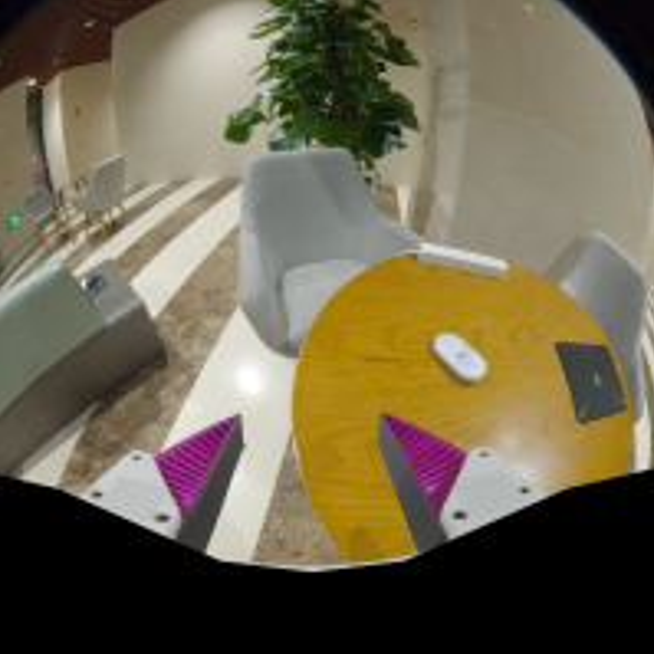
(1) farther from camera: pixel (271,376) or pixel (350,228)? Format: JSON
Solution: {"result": "pixel (271,376)"}
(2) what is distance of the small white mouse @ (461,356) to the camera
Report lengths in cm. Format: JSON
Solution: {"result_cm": 42.7}
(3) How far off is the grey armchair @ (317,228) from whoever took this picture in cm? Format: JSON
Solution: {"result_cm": 112.7}
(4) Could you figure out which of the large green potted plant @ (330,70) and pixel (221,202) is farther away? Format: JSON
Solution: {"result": "pixel (221,202)"}
